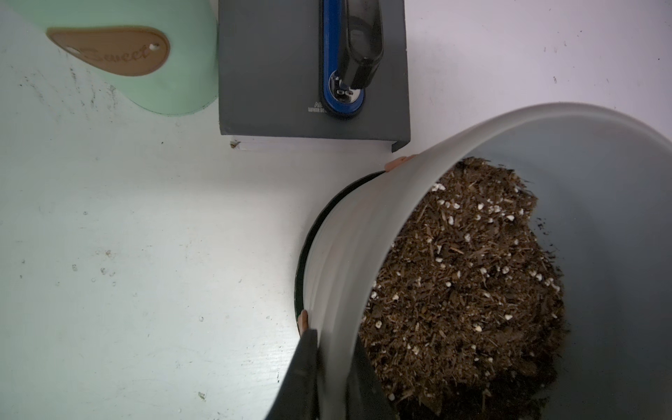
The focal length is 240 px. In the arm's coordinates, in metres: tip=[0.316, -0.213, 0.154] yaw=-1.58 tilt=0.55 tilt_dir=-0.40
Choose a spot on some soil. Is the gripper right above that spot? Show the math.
Soil: pixel (463, 333)
Going straight down, the gripper lands at: (299, 266)
Error right in the image ≈ 0.094 m
Error up in the image ≈ -0.024 m
Image right, in the arm's axes = (cos(yaw), sin(yaw)) = (cos(-1.58), sin(-1.58)) = (-0.009, -1.000)
Image up, in the arm's axes = (-sin(yaw), cos(yaw)) = (1.000, -0.009)
Move = error right · image right + error up · image up = 0.094 · (-0.009, -1.000) + (-0.024) · (1.000, -0.009) = (-0.025, -0.094) m
New position = tip + move = (0.316, -0.213) + (-0.025, -0.094) = (0.291, -0.307) m
Distance to move = √((-0.025)² + (-0.094)²) = 0.097 m
Lined up (within 0.02 m)? 0.097 ≥ 0.02, so no
